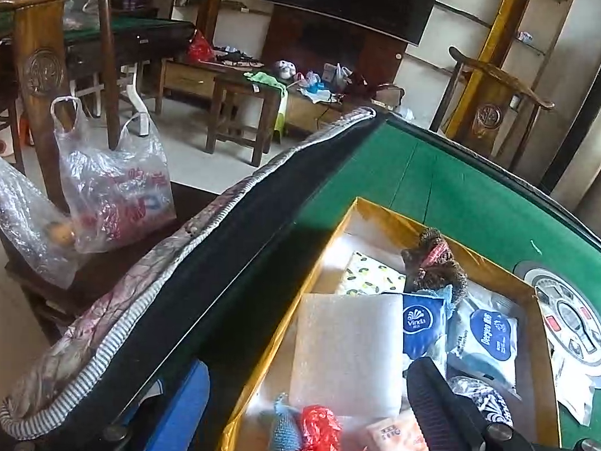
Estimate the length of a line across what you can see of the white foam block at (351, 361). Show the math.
Real span ~ 6.5 cm
Opposite edges: (292, 361), (402, 362)
Span in pixels = sqrt((402 - 292)**2 + (362 - 361)**2) = 110 px
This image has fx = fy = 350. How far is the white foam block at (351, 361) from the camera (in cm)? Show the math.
Depth = focal length * real span / span in pixels = 350 * 6.5 / 110 = 20.7 cm
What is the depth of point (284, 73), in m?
2.109
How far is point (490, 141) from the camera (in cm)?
105.8
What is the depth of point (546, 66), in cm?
149.2
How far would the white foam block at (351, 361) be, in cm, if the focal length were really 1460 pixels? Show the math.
Depth = focal length * real span / span in pixels = 1460 * 6.5 / 110 = 86.3 cm
